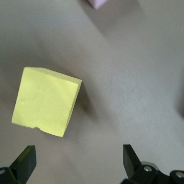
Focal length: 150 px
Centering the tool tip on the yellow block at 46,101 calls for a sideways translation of 0.036 m left.
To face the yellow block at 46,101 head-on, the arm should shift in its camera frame up.
